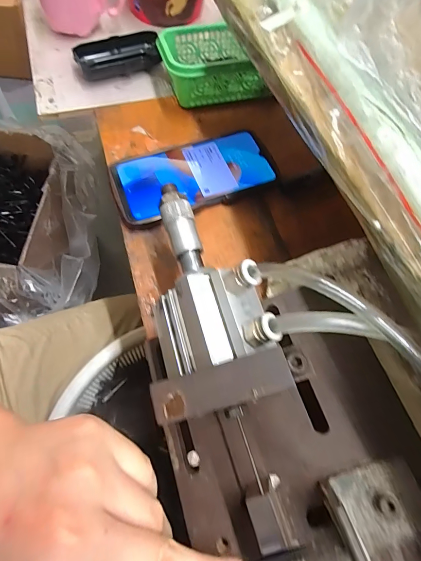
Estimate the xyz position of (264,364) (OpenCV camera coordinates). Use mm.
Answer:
(25, 39, 174)

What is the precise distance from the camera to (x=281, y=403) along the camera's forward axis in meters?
0.240

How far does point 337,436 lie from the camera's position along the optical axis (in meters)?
0.229

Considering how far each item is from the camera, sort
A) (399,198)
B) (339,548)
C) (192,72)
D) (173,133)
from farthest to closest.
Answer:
(173,133), (192,72), (339,548), (399,198)

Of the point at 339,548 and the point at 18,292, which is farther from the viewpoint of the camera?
the point at 18,292

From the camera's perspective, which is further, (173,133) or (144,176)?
(173,133)

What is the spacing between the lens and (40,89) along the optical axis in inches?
13.89

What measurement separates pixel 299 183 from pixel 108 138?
0.211m

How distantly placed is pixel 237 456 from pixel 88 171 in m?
0.596

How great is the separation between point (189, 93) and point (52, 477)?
0.349 metres

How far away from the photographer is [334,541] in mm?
217

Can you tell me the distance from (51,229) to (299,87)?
0.560 m

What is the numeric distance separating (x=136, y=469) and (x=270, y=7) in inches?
12.40

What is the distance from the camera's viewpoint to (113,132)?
0.343 m

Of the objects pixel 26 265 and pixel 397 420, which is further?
pixel 26 265

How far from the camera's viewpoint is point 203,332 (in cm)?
19.8

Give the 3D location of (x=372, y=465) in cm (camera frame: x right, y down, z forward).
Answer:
(8.9, 10.1, 21.9)

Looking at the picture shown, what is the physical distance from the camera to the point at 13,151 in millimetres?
675

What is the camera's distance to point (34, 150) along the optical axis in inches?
26.75

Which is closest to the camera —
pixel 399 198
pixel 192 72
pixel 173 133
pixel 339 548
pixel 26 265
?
pixel 399 198

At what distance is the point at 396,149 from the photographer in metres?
0.178

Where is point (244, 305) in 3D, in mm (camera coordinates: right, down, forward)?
(18, 13, 204)

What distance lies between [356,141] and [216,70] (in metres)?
0.202
